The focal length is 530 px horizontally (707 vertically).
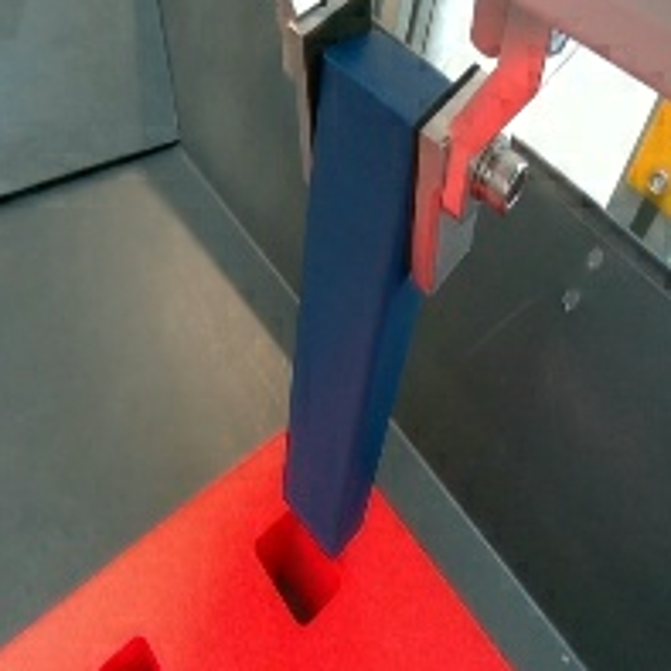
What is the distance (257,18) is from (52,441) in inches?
9.70

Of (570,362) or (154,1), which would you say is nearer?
(570,362)

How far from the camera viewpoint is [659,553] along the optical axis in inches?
9.76

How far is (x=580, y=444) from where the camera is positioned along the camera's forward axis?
10.48 inches

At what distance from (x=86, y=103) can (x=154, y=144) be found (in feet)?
0.180

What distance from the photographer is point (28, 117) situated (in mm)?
390

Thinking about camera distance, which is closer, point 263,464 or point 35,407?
point 263,464

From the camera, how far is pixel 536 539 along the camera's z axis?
28.9 centimetres

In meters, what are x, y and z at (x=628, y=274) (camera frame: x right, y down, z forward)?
(0.137, -0.022, 0.242)

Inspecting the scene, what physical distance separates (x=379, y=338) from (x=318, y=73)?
57 mm

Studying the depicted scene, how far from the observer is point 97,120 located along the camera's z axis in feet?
1.371

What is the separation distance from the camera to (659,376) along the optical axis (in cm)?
23.8

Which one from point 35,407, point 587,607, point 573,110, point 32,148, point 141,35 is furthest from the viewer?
point 141,35

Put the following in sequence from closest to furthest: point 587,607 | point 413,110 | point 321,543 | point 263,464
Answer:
point 413,110, point 321,543, point 263,464, point 587,607

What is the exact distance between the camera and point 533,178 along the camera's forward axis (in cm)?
26.5

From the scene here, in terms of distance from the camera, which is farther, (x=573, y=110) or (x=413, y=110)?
(x=573, y=110)

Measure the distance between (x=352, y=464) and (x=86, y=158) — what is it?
0.329 metres

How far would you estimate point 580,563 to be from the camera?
0.273m

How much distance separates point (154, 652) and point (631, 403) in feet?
0.731

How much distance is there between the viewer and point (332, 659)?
212 millimetres

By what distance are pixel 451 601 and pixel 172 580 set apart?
0.118 m

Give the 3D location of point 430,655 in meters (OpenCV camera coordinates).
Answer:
(0.039, 0.099, 0.219)

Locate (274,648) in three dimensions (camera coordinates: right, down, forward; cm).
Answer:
(-2.4, 9.2, 21.0)
